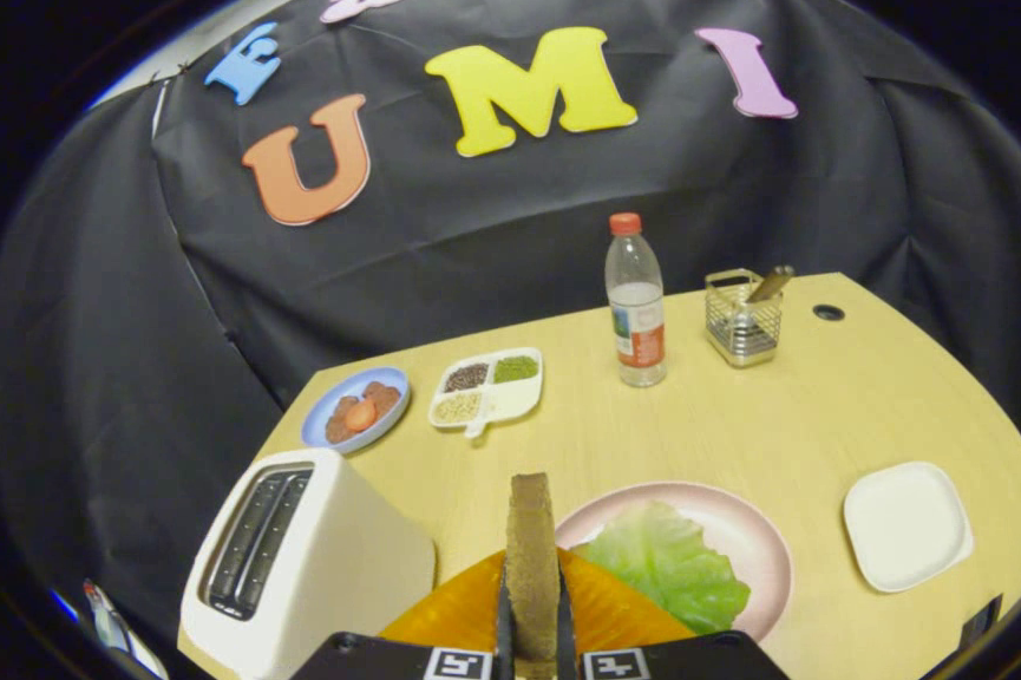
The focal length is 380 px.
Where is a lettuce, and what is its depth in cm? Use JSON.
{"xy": [701, 603], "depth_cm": 18.8}
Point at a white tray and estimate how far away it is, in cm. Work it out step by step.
Position in the image: (506, 400)
Endpoints: (427, 408), (543, 379)
Size in pixels = sqrt((543 - 427)**2 + (408 - 379)**2) = 120 px
Actual size ~ 17.1 cm
Depth = focal length * actual size / size in pixels = 380 * 17.1 / 120 = 54.2 cm
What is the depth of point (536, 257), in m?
0.74
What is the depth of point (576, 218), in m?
0.69
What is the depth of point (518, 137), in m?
0.58
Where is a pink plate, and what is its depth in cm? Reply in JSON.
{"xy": [743, 536], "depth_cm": 25.8}
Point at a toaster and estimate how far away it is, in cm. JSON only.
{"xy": [313, 568], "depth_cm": 16.2}
